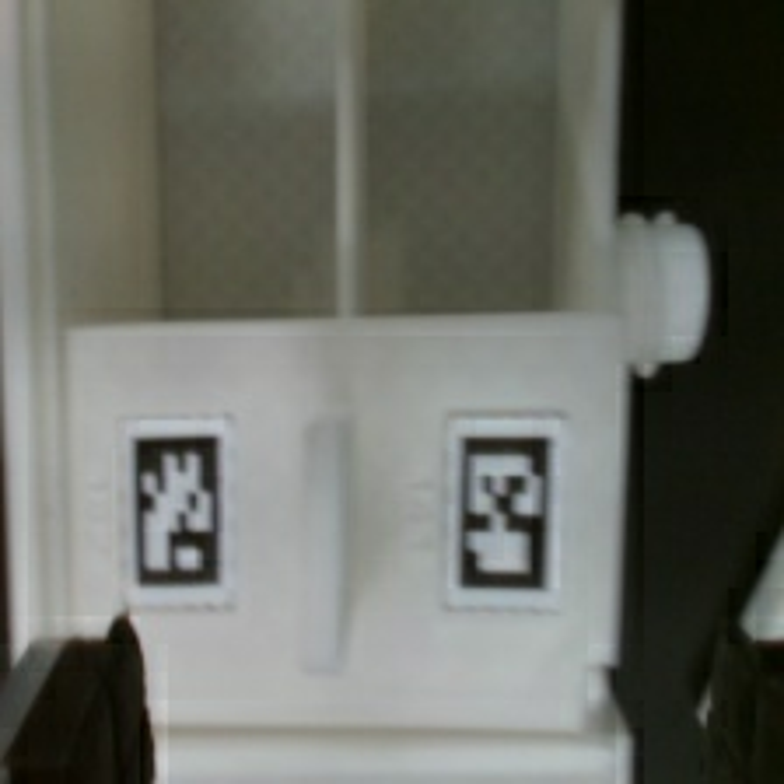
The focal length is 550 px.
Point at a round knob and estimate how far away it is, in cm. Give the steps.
Pixel: (659, 281)
Edges: (621, 294), (708, 294)
Size in pixels = 708 - 621 = 87 px
True size: about 2.2 cm
Distance from the camera = focal length * true size / size in pixels = 550 * 2.2 / 87 = 13.9 cm
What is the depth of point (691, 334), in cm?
13.8
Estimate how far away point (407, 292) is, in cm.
17.5
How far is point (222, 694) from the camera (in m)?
0.130
